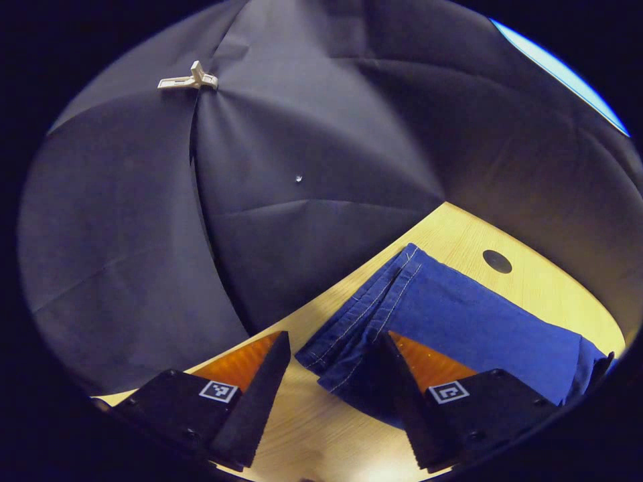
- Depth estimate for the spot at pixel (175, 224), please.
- It's about 13.2 in away.
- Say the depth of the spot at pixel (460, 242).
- It's 11.0 in away.
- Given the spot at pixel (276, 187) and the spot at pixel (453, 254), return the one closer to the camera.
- The spot at pixel (453, 254) sits closer.
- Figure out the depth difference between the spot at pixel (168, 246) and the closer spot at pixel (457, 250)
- Estimated 2.3 in.
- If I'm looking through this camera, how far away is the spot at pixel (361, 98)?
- It's roughly 10.5 in from the lens.
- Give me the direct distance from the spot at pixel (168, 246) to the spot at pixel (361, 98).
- Straight line: 17.3 in.
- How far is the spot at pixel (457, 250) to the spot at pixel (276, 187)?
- Approximately 12.8 in.
